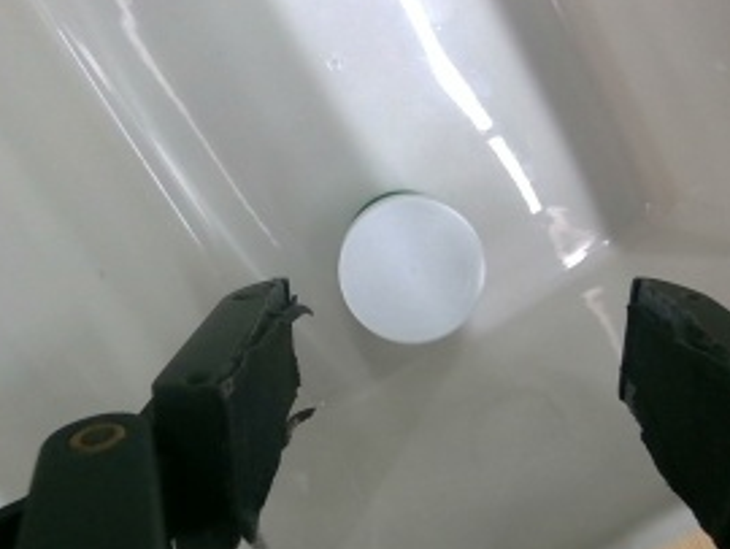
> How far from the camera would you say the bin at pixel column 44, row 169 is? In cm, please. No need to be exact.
I'd estimate 15 cm.
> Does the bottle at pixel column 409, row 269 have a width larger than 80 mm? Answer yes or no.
no
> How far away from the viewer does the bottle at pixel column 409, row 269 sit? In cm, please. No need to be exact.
Its depth is about 16 cm.
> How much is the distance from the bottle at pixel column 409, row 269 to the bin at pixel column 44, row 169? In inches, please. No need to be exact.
4 in
